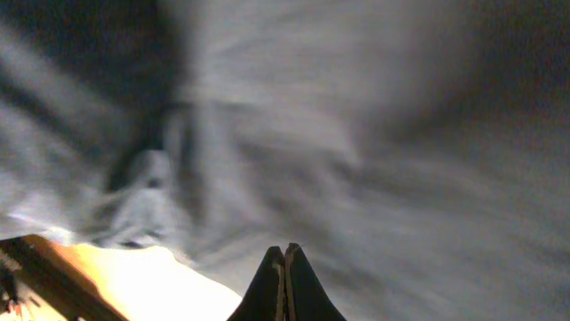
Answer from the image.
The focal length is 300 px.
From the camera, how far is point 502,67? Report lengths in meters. ~0.109 m
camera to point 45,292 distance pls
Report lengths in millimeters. ~284 mm
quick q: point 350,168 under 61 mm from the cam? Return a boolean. false
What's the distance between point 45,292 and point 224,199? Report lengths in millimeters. ~249 mm
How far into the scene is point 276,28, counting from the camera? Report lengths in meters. ~0.133 m
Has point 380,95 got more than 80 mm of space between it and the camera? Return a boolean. true
